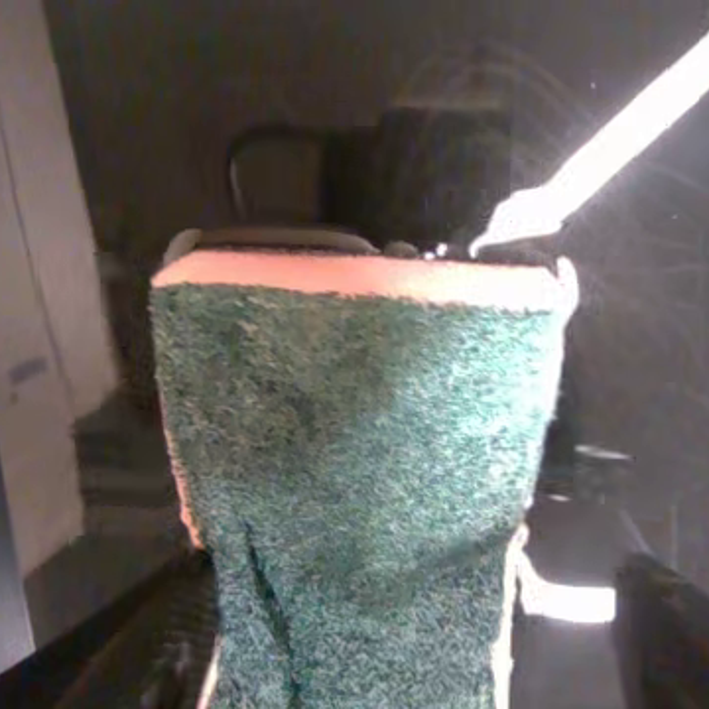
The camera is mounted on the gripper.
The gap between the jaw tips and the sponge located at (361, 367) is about 4 centimetres.
